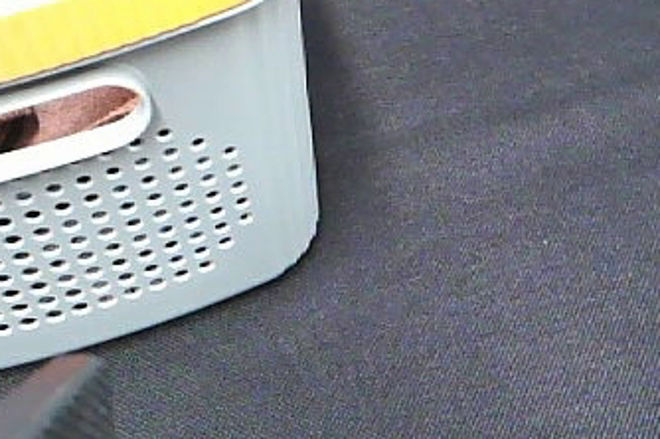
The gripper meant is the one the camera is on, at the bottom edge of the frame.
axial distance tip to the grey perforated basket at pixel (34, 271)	8.8 inches
